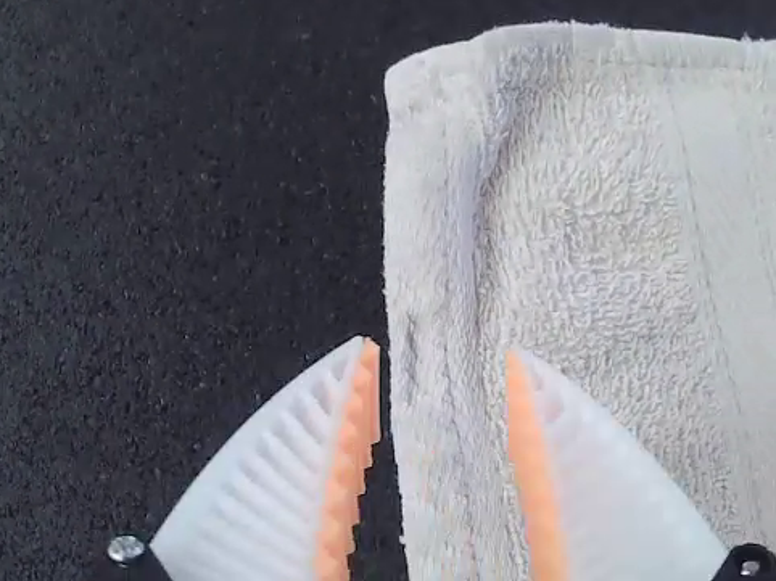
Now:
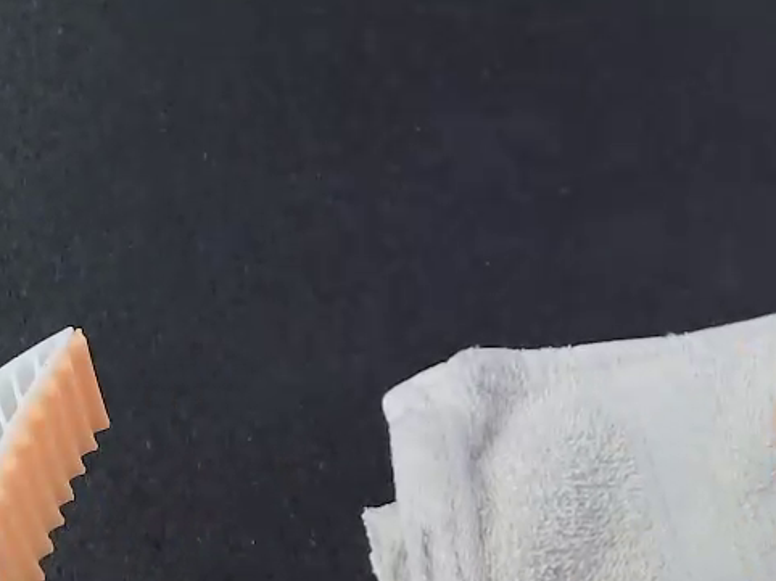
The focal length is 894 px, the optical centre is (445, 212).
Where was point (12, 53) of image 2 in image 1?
out of view
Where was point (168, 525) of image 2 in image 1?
out of view
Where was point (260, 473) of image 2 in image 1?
out of view
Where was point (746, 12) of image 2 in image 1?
out of view
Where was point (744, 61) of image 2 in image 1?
out of view
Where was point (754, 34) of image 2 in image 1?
out of view
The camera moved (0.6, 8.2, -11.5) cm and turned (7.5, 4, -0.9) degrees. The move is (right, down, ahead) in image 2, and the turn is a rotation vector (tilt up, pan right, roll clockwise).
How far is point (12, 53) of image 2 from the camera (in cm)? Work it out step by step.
Match in image 1: out of view, so can't triangulate
Depth by eye ≈ 26.3 cm
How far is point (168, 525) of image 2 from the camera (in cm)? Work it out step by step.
Match in image 1: out of view, so can't triangulate
Depth by eye ≈ 20.0 cm
